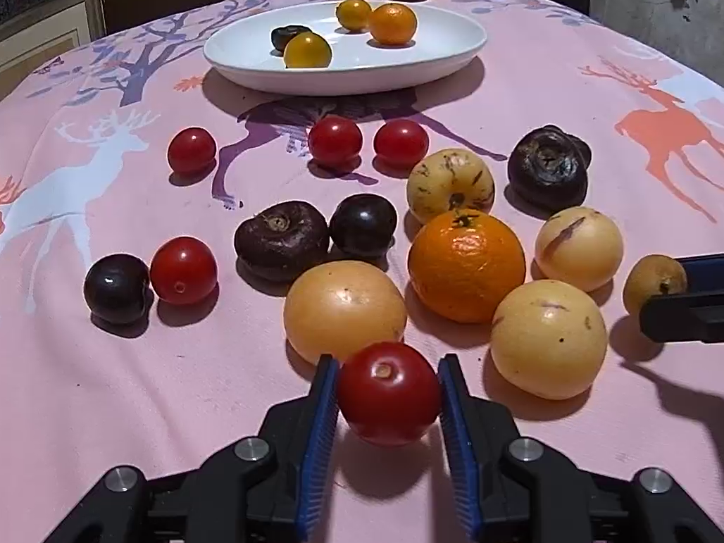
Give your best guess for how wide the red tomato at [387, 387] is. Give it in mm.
It measures about 26 mm.
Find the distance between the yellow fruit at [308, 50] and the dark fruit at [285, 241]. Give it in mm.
roughly 202 mm
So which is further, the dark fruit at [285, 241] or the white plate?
That's the white plate.
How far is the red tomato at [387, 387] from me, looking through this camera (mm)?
It's roughly 104 mm from the lens.
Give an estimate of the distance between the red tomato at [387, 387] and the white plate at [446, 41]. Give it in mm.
I'd say 383 mm.
